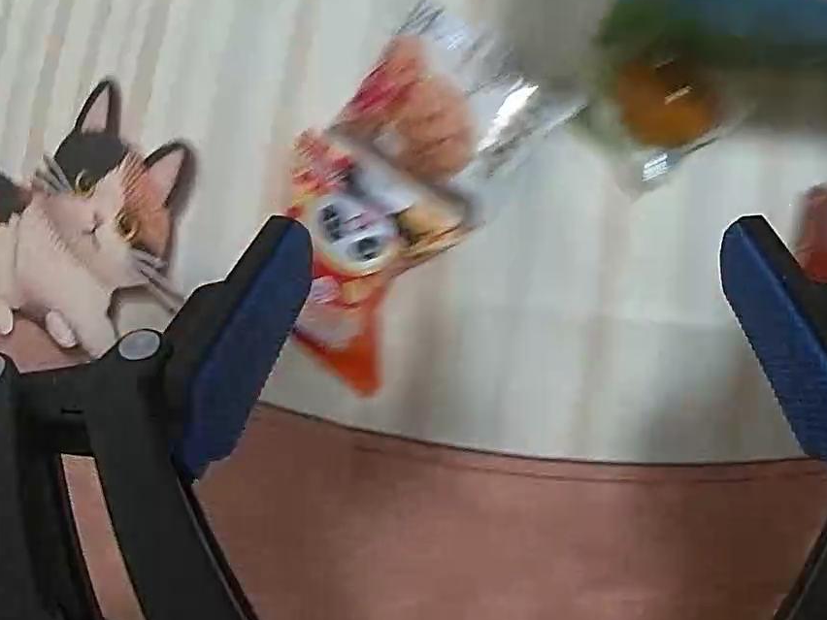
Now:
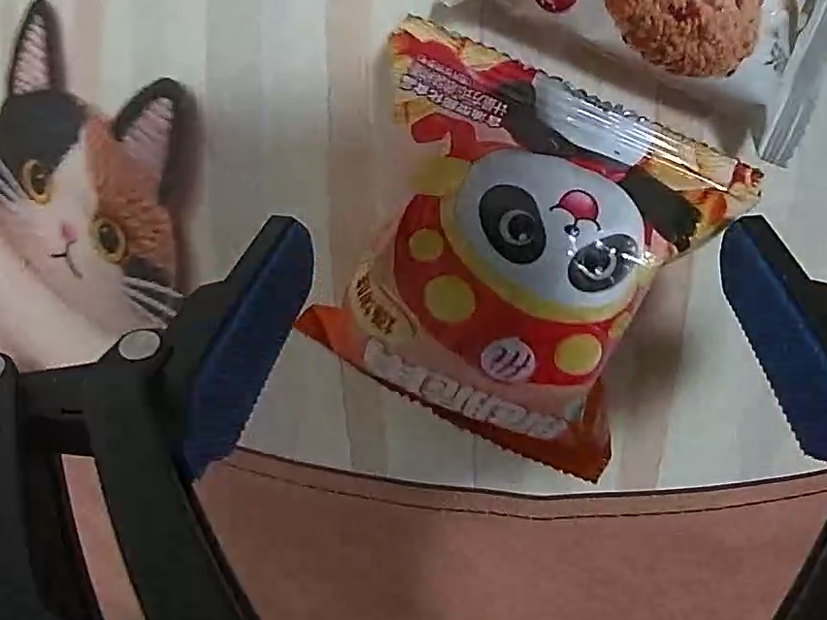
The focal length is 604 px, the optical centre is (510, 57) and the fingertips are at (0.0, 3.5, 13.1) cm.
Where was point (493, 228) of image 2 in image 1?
[321, 225]
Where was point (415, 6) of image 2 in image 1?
[312, 124]
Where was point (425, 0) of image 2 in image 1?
[318, 122]
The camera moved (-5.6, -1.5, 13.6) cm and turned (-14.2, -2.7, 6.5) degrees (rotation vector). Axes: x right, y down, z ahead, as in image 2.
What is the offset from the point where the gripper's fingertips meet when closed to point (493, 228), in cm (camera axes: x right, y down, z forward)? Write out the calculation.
Match in image 1: (321, 225)
Lens distortion: too large to triangulate
Estimated depth ≈ 11.6 cm
Right of the camera = (x - centre x) × depth / focal length = (493 - 510) × 11.6 / 604 = -0.3 cm
Down from the camera = (y - centre y) × depth / focal length = (228 - 57) × 11.6 / 604 = 3.3 cm
Offset = (right, down, depth) - fingertips = (-0.3, 3.3, 11.6) - (0.0, 3.5, 13.1) = (-0.3, -0.2, -1.5) cm
Between the fingers? yes
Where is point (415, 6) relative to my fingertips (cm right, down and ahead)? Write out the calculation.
Match in image 1: (312, 124)
Lens distortion: too large to triangulate
Estimated depth ≈ 14.2 cm
Right of the camera = (x - centre x) × depth / focal length = (415 - 510) × 14.2 / 604 = -2.2 cm
Down from the camera = (y - centre y) × depth / focal length = (6 - 57) × 14.2 / 604 = -1.2 cm
Offset = (right, down, depth) - fingertips = (-2.2, -1.2, 14.2) - (0.0, 3.5, 13.1) = (-2.2, -4.7, 1.1) cm
Between the fingers? no
